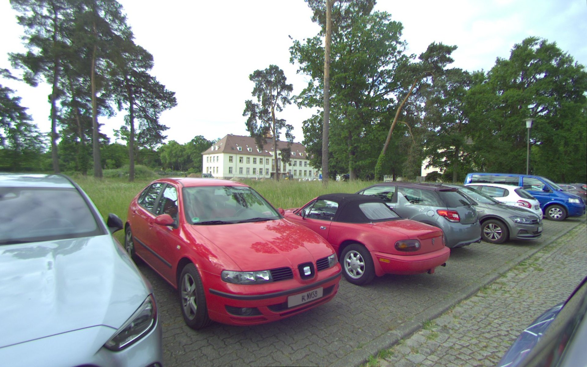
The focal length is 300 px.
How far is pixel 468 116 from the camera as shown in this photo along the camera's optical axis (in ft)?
167

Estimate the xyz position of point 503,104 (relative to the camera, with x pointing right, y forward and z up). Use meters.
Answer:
(42.13, 59.89, 14.33)

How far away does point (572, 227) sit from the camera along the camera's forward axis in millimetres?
10590

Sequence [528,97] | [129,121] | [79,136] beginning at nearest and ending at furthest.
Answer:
[129,121], [79,136], [528,97]

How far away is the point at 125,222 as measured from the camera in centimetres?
306

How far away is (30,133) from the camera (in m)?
79.7

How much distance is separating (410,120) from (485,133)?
24896mm

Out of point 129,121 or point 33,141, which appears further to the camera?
point 33,141

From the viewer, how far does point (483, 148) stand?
1942 inches

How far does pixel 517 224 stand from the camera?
7476mm

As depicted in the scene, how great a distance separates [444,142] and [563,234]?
4662cm

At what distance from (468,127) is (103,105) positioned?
60.3 meters

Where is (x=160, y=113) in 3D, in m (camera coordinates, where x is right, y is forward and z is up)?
(-19.09, 45.04, 9.49)

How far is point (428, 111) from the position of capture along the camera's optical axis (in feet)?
132

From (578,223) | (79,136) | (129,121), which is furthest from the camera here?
(79,136)

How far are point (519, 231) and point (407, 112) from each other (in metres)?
39.5

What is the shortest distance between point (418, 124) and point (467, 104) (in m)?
11.7

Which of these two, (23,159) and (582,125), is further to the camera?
(23,159)

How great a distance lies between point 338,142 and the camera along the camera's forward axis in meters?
47.9

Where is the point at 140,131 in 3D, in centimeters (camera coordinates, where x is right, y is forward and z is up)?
(-2162, 4394, 668)

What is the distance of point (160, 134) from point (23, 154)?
5757 centimetres

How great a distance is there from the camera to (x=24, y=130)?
254 feet
